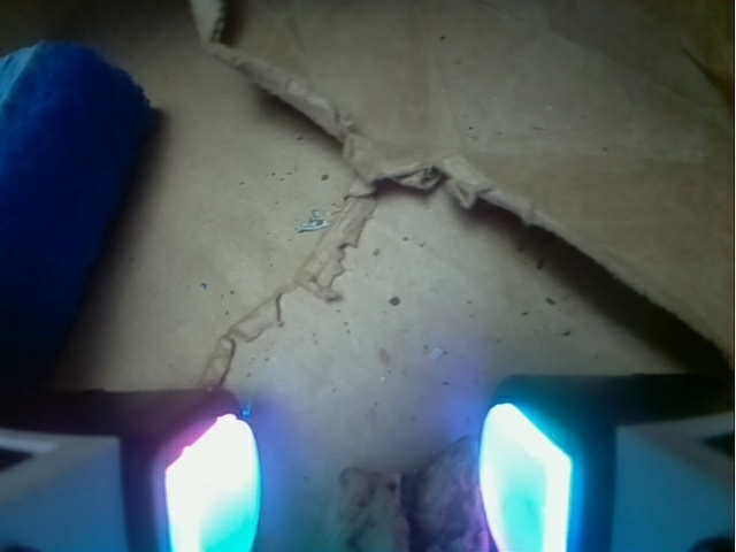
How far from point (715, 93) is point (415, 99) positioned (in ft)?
0.221

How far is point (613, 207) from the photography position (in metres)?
0.061

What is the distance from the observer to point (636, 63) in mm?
75

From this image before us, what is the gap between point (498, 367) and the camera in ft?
0.208

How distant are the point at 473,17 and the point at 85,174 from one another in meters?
0.086

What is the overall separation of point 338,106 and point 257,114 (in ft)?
0.063

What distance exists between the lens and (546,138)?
72mm

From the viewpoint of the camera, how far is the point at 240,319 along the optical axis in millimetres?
68

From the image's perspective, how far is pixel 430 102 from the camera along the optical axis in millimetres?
75

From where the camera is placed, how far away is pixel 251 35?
0.227 ft

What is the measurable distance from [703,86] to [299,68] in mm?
87

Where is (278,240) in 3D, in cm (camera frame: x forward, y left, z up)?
(7.2, 1.3, 0.8)

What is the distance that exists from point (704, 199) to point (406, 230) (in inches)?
2.15

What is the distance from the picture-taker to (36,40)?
0.077m

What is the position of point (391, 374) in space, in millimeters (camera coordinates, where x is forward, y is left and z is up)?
(64, -7, -16)

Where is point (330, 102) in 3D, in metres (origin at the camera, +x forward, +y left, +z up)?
(0.070, 0.004, 0.033)

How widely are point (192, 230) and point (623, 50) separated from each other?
100mm

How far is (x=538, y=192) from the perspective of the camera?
0.207 feet
